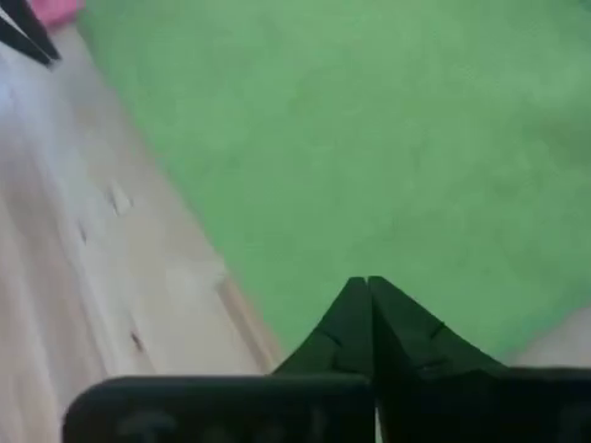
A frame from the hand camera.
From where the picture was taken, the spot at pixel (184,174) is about 8.9 inches away.
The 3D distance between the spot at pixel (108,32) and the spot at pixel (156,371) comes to 8.8 inches.
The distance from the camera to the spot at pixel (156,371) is 8.0 inches.
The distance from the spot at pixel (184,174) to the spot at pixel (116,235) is 2.1 inches.
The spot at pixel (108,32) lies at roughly 11.0 inches from the camera.
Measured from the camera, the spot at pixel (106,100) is 10.4 inches away.
